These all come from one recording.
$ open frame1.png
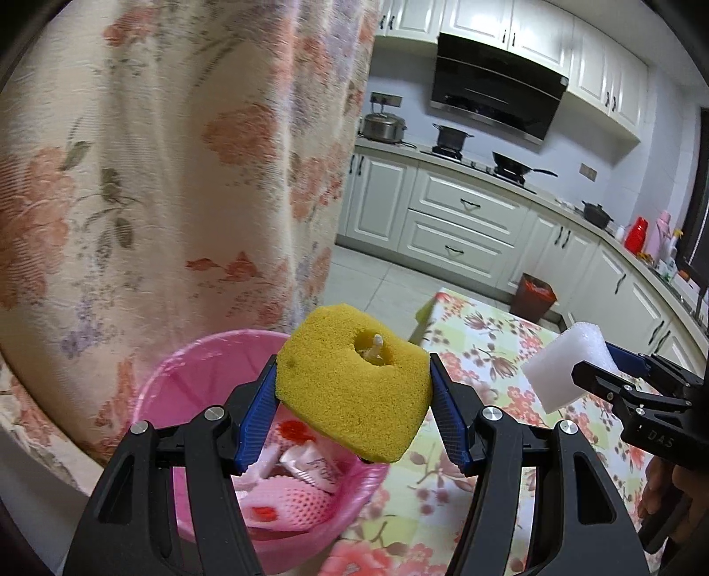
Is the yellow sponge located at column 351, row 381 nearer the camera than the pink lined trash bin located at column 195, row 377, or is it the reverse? The yellow sponge
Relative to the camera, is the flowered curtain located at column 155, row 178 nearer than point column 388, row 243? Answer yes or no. Yes
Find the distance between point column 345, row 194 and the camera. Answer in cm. ~174.5 cm
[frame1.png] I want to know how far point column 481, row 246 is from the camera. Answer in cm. ~159.3 cm
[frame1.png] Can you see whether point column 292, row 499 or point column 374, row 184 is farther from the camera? Point column 374, row 184
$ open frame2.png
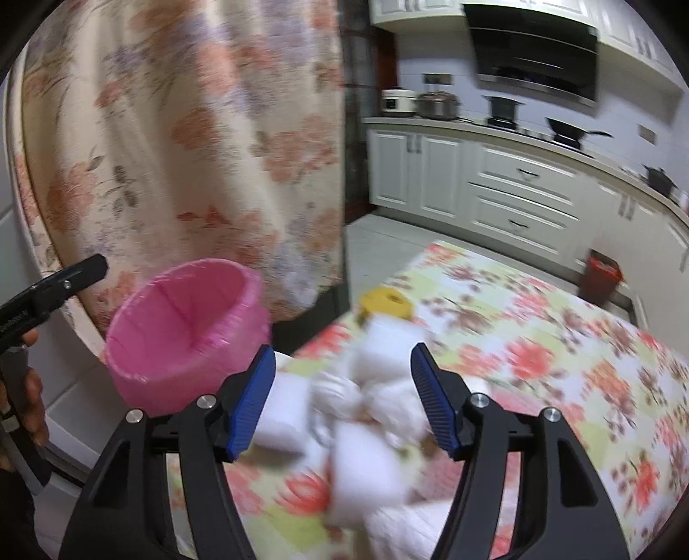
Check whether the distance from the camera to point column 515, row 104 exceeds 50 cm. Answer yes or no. Yes
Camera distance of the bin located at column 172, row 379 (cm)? ~20.8 cm
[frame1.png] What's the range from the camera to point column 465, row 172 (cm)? ~139.4 cm
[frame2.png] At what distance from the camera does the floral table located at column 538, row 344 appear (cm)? ~28.3 cm
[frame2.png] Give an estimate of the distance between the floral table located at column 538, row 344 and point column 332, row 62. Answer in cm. ~67.0 cm
